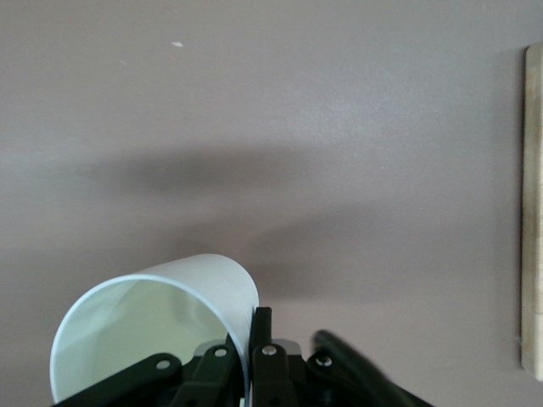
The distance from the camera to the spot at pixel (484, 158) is 22.6 cm.
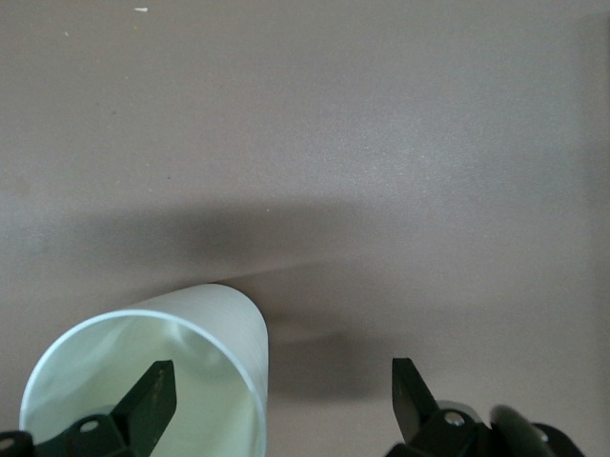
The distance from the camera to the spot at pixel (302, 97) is 18.1 cm.
